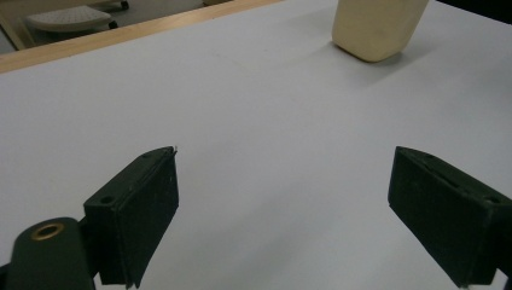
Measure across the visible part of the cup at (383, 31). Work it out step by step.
True size ≈ 9.4 cm
Edges: (332, 31), (413, 31)
Size in the image = 413 - 332 = 81 px
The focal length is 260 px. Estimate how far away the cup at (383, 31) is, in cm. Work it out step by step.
Depth = focal length × true size / size in the image = 260 × 9.4 / 81 = 30.2 cm
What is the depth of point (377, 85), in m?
0.298
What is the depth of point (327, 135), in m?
0.241
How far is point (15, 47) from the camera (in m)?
1.042
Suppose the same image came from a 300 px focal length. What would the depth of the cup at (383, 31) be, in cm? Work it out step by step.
Depth = focal length × true size / size in the image = 300 × 9.4 / 81 = 34.8 cm
